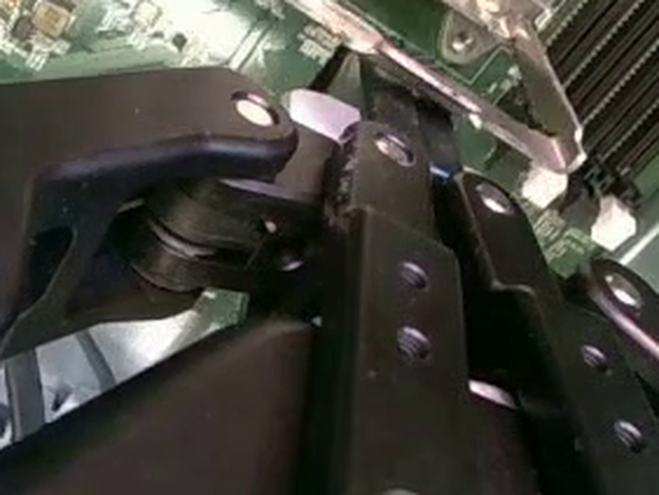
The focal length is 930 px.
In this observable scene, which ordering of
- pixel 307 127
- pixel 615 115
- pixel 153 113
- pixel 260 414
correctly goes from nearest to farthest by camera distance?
pixel 260 414
pixel 153 113
pixel 307 127
pixel 615 115

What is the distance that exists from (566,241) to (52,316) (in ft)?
0.520

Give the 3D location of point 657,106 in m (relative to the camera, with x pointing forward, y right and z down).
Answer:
(0.211, 0.075, -0.033)

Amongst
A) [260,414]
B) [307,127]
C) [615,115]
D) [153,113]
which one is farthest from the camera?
[615,115]

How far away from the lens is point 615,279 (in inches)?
5.04

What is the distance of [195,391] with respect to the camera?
0.079 m

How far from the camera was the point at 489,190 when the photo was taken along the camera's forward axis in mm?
136

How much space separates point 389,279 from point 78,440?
0.036 metres

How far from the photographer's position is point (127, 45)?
201 mm

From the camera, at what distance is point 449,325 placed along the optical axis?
0.093 metres

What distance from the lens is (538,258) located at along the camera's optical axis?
0.123m

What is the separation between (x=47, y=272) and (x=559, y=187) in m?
0.133

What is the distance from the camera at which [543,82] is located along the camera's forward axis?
19.7 cm

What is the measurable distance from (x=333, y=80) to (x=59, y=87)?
0.233 ft

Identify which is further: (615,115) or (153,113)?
(615,115)

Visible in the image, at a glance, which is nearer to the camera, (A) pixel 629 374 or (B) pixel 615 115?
(A) pixel 629 374

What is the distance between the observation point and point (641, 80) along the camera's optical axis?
20.5cm

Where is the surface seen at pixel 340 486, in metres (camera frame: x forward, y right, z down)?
(0.069, 0.001, 0.017)

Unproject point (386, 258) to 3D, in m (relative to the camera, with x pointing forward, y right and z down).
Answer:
(0.097, 0.006, 0.001)

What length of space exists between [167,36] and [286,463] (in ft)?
0.466

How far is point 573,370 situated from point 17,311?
0.180ft

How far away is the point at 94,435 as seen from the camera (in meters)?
0.071
